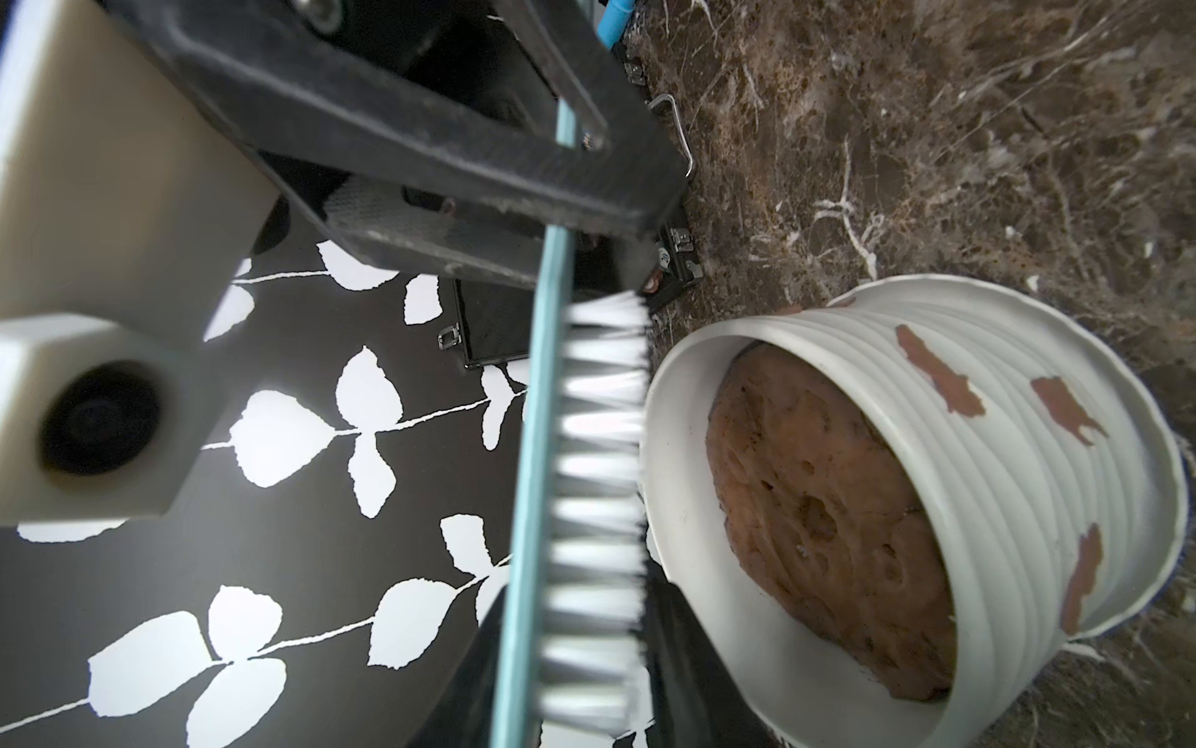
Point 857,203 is 0.0 centimetres above the counter.
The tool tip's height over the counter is 29.2 centimetres.
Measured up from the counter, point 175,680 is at 56.0 centimetres.
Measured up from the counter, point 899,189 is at 0.0 centimetres.
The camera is 32.5 centimetres above the counter.
